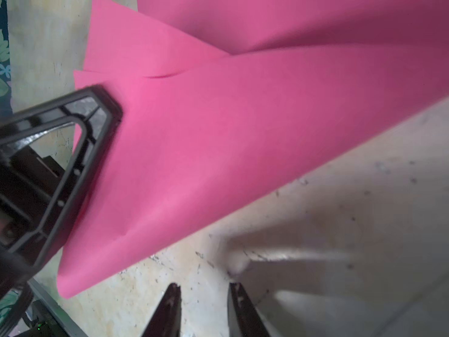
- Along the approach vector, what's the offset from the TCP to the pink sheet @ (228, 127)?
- 15mm
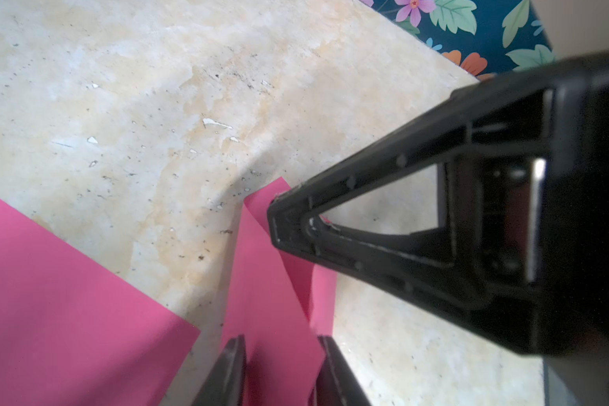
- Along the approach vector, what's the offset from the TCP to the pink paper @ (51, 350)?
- 8mm
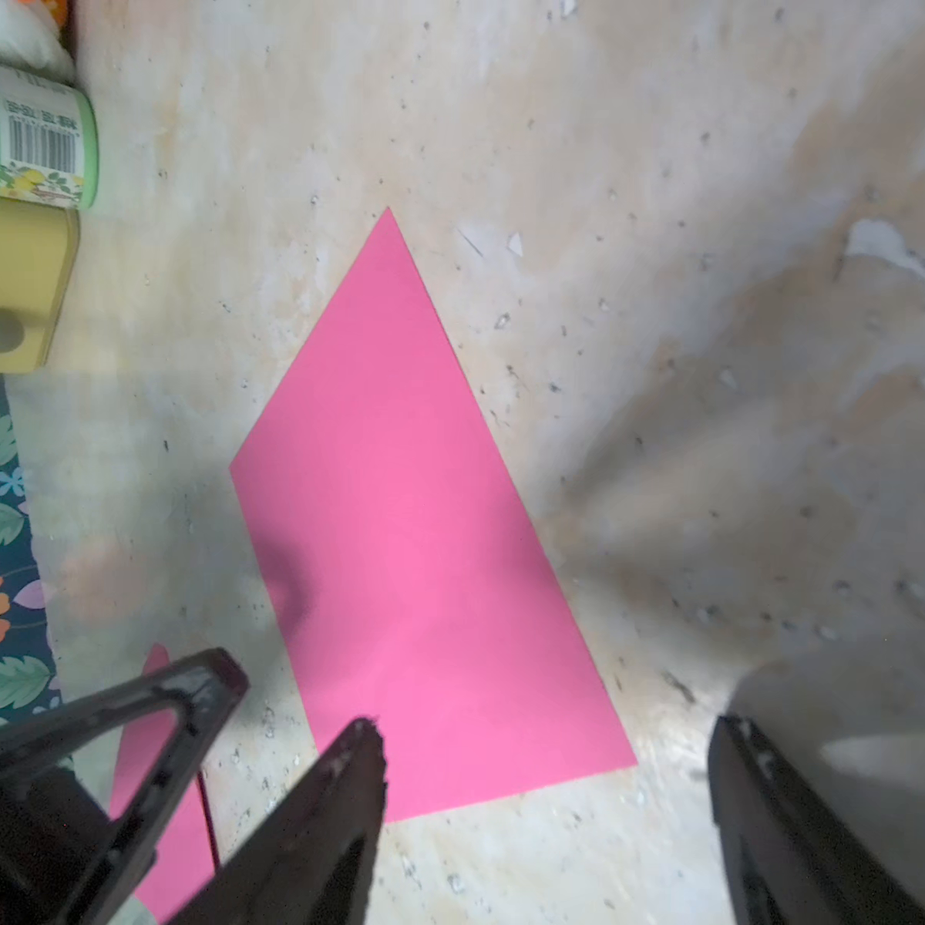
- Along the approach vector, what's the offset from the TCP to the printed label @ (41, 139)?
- 256mm
